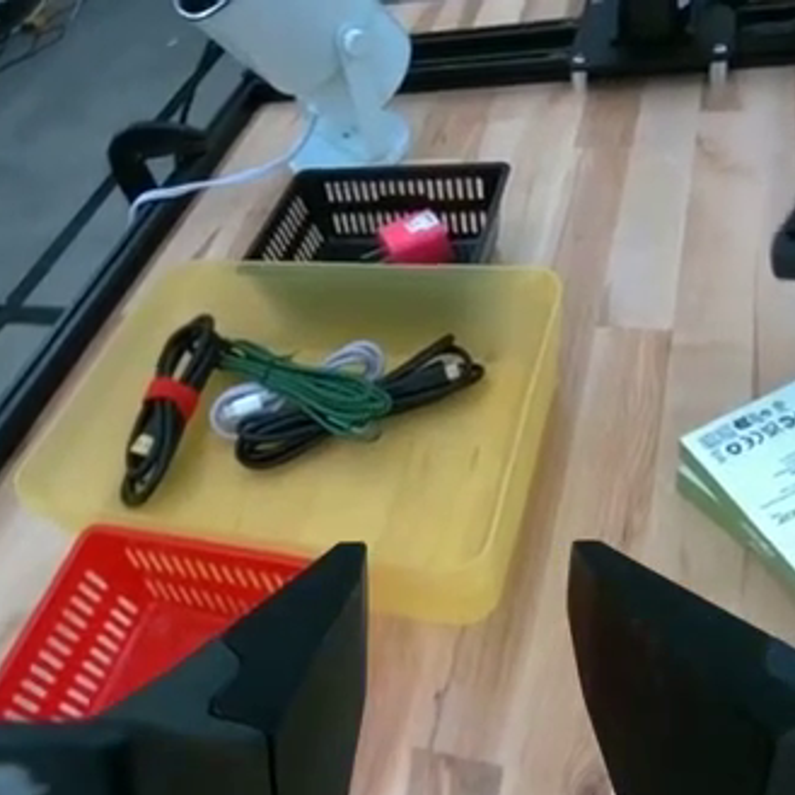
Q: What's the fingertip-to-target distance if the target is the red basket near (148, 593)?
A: 33.2 cm
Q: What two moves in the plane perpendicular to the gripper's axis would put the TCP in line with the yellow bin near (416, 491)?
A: left: 0.5 cm and down: 11.3 cm
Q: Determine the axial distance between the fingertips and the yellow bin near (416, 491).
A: 29.0 cm
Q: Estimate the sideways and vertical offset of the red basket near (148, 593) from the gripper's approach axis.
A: left: 14.3 cm and down: 15.6 cm
